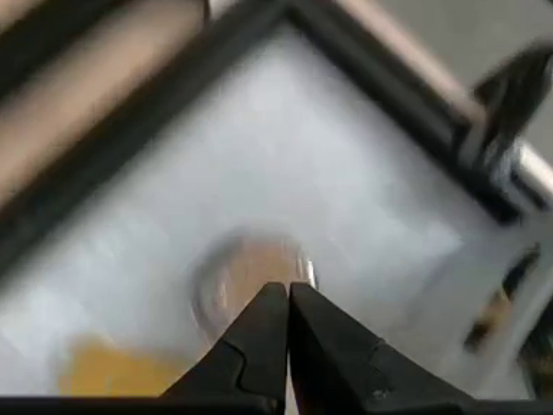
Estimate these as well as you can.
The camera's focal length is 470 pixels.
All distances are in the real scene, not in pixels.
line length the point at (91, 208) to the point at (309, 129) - 4 in
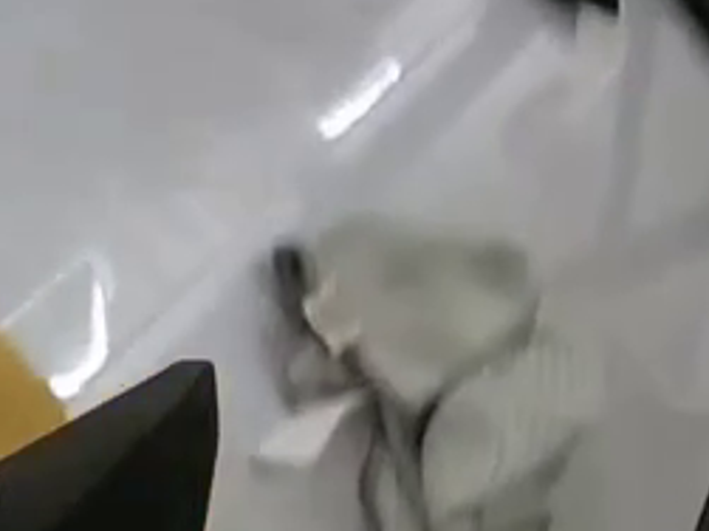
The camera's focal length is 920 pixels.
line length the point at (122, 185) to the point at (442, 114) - 8 in
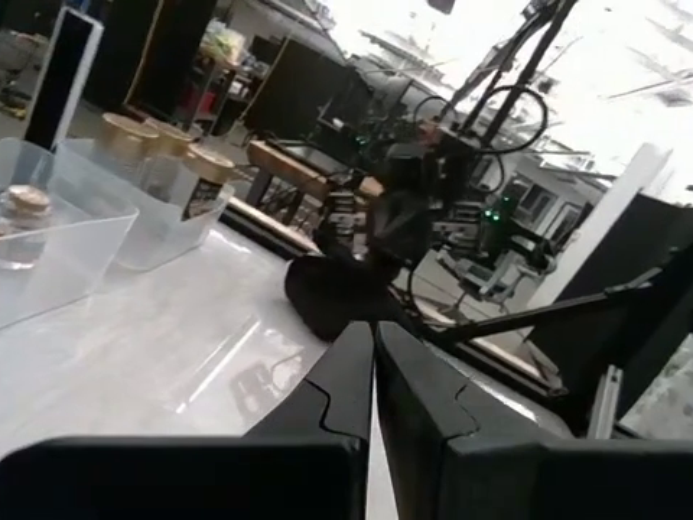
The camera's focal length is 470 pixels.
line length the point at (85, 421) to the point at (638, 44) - 199 in
